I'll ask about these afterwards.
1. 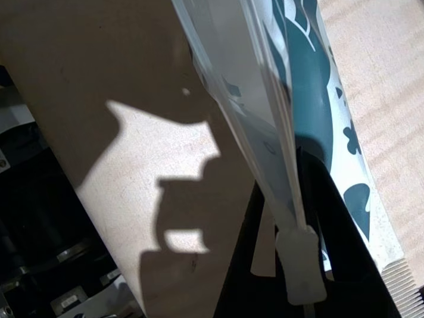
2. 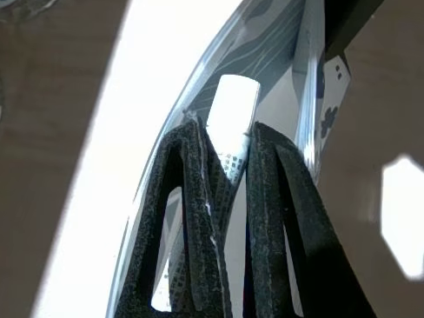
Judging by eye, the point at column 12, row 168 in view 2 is 0.29m from the camera.
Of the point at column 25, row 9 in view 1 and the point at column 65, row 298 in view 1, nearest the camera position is the point at column 25, row 9 in view 1.
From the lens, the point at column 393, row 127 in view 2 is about 0.23m away.
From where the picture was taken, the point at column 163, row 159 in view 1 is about 0.19m away.
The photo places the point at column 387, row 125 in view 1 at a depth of 0.19m.
